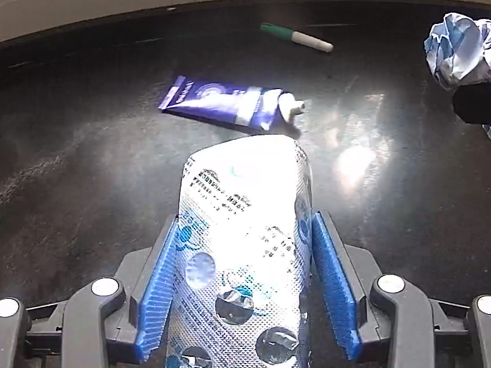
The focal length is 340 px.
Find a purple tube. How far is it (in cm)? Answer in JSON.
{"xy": [229, 105], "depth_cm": 35.0}
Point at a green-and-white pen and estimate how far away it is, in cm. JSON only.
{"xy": [295, 35], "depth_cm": 41.9}
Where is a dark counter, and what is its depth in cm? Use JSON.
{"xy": [48, 176], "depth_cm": 31.5}
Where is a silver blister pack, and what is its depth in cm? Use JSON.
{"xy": [239, 309], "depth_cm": 8.9}
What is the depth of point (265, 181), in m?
0.111
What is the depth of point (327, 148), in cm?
32.6
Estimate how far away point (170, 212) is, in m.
0.289
